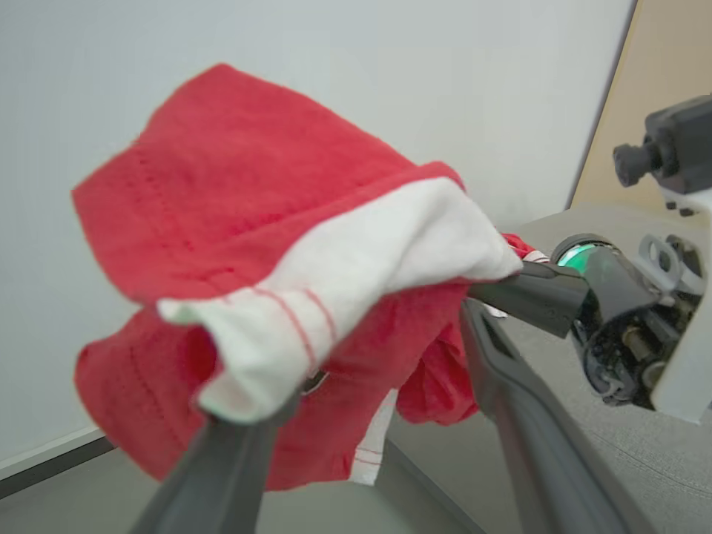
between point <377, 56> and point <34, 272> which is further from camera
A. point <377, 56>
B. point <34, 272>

A

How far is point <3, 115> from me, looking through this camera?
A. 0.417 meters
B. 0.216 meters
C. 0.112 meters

A

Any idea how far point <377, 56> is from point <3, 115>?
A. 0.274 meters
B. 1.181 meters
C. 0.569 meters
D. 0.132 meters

C

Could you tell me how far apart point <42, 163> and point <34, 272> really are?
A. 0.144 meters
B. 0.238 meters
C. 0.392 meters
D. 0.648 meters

A

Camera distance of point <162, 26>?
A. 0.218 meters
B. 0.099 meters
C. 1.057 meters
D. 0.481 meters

D

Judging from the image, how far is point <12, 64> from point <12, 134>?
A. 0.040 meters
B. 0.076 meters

B

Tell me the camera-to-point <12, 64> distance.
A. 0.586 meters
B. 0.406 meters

B

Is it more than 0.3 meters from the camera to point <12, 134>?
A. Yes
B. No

A

